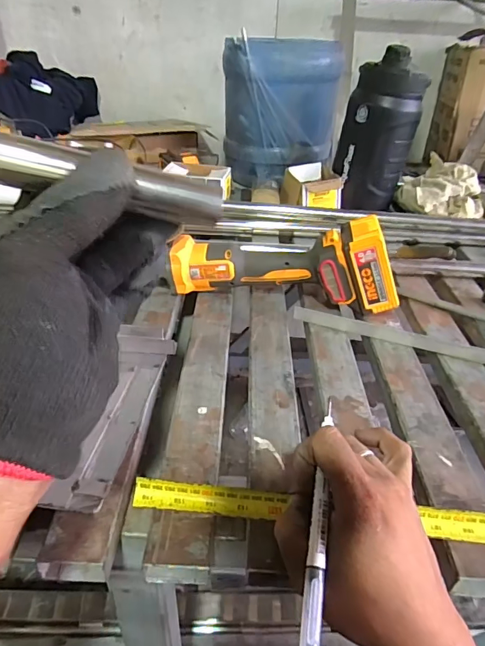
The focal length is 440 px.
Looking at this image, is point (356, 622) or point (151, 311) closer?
point (356, 622)

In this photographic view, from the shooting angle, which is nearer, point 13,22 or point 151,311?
point 151,311

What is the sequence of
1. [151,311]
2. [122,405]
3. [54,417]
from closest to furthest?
1. [54,417]
2. [122,405]
3. [151,311]

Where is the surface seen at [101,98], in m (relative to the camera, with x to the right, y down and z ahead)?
(-0.404, -0.640, 1.248)

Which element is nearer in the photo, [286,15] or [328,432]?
[328,432]

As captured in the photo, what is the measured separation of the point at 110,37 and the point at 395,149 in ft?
2.810

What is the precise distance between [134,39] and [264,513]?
1.290 m

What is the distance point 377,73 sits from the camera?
78.1 cm

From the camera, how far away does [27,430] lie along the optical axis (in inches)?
6.95

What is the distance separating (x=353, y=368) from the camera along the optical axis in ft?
1.659

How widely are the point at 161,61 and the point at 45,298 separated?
1.287m

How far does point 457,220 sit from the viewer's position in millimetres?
801

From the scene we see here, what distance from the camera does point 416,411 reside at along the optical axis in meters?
0.450

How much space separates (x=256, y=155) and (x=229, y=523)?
83.6cm

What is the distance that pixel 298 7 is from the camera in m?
1.163

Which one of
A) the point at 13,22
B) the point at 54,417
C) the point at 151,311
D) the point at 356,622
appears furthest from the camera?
the point at 13,22

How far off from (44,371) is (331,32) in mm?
1347

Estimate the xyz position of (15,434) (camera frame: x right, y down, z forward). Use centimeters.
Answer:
(-9.0, 4.4, 17.3)

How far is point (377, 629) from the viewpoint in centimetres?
26.0

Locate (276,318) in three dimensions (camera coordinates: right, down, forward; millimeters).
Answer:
(45, -5, 583)

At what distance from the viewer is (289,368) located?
50.1cm

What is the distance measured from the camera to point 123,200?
0.204 metres

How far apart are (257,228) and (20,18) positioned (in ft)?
3.037
